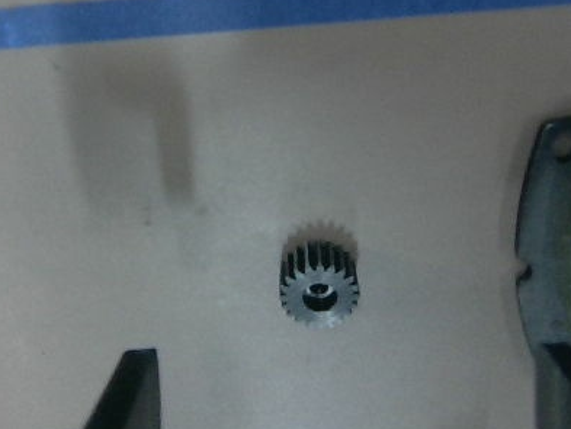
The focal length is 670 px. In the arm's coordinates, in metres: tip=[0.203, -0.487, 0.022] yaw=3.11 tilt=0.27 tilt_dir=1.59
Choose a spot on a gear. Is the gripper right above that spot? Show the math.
Gear: at (317, 279)
Where the gripper would land: (336, 306)
Gap right in the image ≈ -0.005 m
Gap up in the image ≈ 0.008 m
Image right, in the arm's axes = (cos(yaw), sin(yaw)) = (cos(3.11), sin(3.11)) = (-1.000, 0.032)
Image up, in the arm's axes = (-sin(yaw), cos(yaw)) = (-0.032, -1.000)
Move = gap right · image right + gap up · image up = -0.005 · (-1.000, 0.032) + 0.008 · (-0.032, -1.000) = (0.005, -0.008) m
Target = tip + move = (0.203, -0.487) + (0.005, -0.008) = (0.208, -0.495) m
Distance to move = √(0.005² + (-0.008)²) = 0.009 m
Lined up (within 0.02 m)? 0.009 < 0.02, so yes
